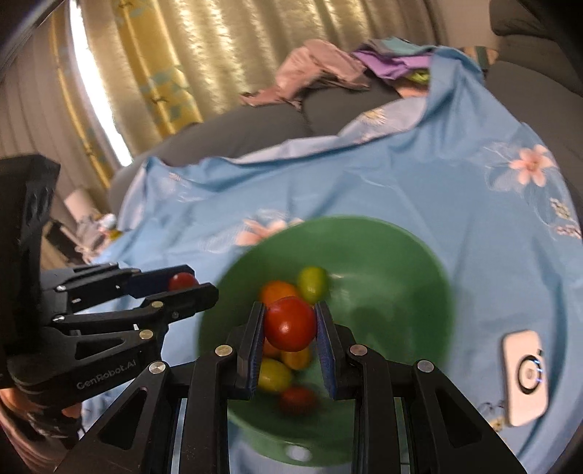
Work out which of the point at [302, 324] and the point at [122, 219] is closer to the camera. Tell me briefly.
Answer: Closer: the point at [302, 324]
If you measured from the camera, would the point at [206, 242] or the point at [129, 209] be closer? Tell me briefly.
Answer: The point at [206, 242], I think.
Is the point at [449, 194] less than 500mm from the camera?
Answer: yes
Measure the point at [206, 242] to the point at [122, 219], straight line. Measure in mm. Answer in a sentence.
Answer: That's roughly 534mm.
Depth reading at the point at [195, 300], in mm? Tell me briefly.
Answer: Depth: 131mm.
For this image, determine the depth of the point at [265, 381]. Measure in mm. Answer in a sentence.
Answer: The depth is 168mm.
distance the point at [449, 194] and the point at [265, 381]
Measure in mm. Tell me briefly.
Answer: Straight line: 401mm.
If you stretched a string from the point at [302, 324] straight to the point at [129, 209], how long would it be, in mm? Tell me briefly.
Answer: Best guess: 778mm.
